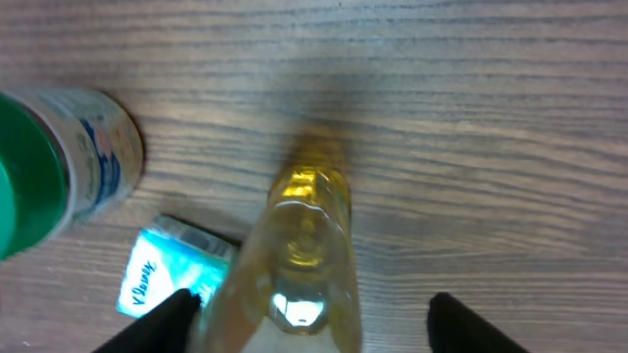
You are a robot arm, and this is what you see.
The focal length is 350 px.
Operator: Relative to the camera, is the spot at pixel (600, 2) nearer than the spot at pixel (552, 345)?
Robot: Yes.
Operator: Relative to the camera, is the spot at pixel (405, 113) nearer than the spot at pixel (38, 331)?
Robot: Yes.
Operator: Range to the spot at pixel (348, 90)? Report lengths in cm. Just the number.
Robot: 18.3
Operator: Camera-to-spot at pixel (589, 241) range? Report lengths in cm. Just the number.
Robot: 19.7
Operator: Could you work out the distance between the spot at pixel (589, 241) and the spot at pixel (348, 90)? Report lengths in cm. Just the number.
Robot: 16.4
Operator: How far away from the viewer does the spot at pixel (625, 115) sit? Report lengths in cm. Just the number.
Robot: 17.9
